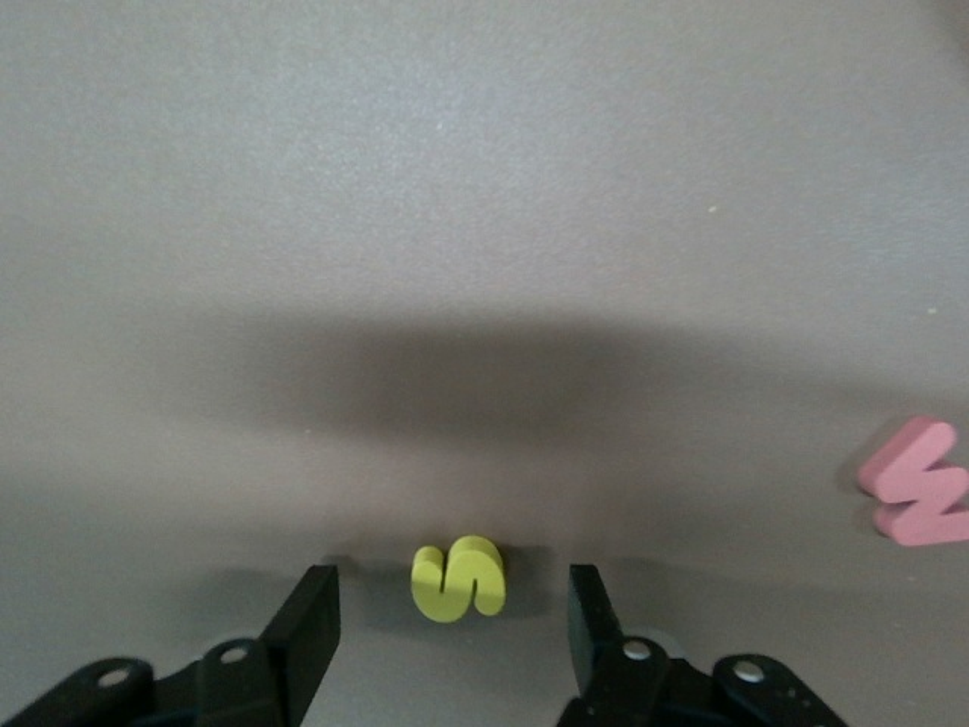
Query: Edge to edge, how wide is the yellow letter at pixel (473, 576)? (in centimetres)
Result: 2.4
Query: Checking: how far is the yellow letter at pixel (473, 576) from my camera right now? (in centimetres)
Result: 15.3
